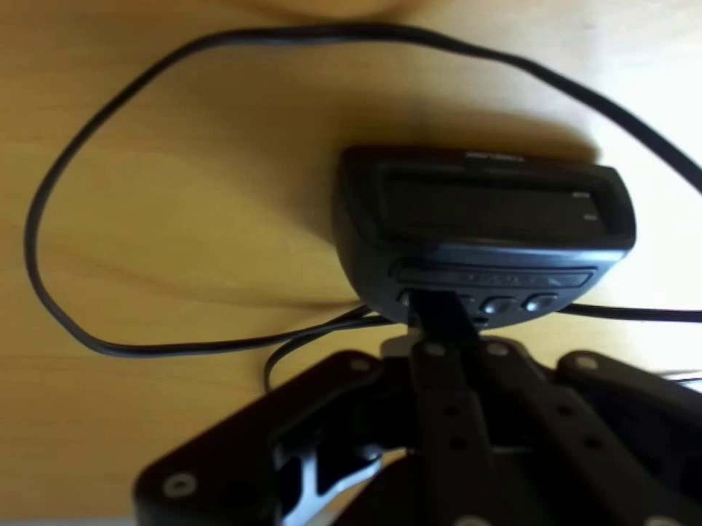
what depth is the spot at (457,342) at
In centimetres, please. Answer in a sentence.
It's about 13.4 centimetres away.
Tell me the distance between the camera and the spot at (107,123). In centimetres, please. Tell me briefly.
Roughly 15.9 centimetres.
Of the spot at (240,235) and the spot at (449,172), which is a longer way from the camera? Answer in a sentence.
The spot at (240,235) is more distant.
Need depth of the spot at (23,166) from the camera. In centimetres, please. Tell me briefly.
Around 16.6 centimetres.
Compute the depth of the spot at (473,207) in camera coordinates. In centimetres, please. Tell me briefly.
Around 16.0 centimetres.
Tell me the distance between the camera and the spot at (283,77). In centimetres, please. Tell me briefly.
Estimated at 15.5 centimetres.
